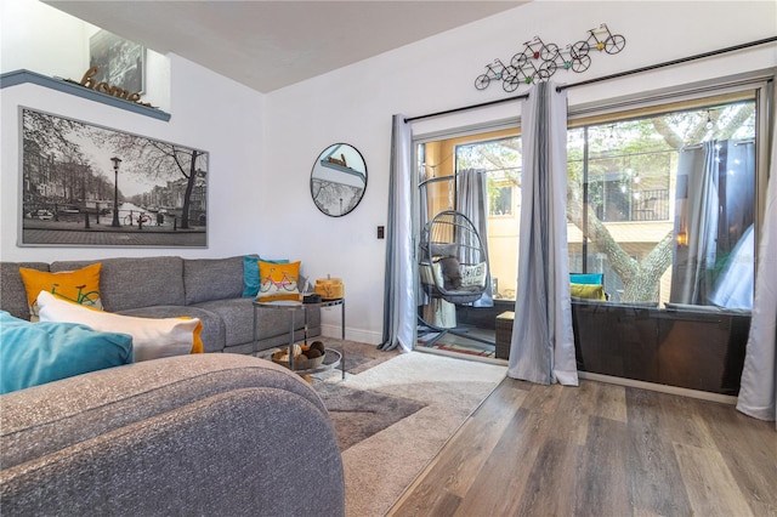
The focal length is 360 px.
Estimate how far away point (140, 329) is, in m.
0.80
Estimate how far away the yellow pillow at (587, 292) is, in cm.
262.5
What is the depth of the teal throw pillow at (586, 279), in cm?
264.5
